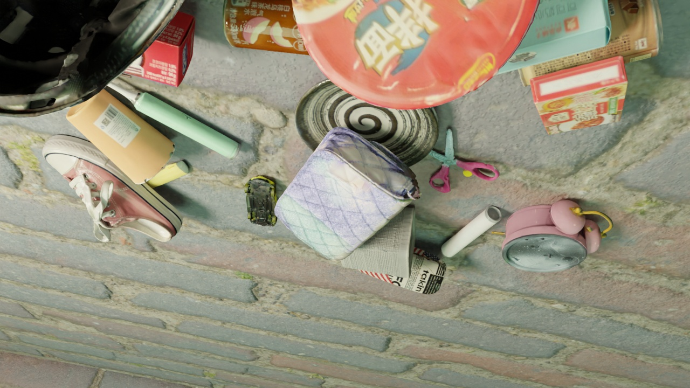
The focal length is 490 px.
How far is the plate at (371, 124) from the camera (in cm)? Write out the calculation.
Edge pixels: (296, 108), (434, 145)
Physical size: about 17.7 cm
Size in pixels = sqrt((434 - 296)^2 + (145 - 108)^2) = 143 px
Depth = focal length * physical size / size in pixels = 490 * 17.7 / 143 = 60.7 cm
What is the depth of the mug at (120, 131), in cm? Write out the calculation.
Edge pixels: (86, 100), (161, 169)
Physical size: about 13.6 cm
Size in pixels = sqrt((161 - 86)^2 + (169 - 100)^2) = 102 px
Depth = focal length * physical size / size in pixels = 490 * 13.6 / 102 = 65.3 cm
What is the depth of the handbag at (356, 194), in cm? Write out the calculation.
Edge pixels: (386, 147), (309, 246)
Physical size: about 16.6 cm
Size in pixels = sqrt((386 - 309)^2 + (246 - 147)^2) = 125 px
Depth = focal length * physical size / size in pixels = 490 * 16.6 / 125 = 65.1 cm
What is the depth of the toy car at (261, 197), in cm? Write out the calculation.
Edge pixels: (261, 175), (261, 225)
Physical size: about 8.0 cm
Size in pixels = 225 - 175 = 50 px
Depth = focal length * physical size / size in pixels = 490 * 8.0 / 50 = 78.4 cm
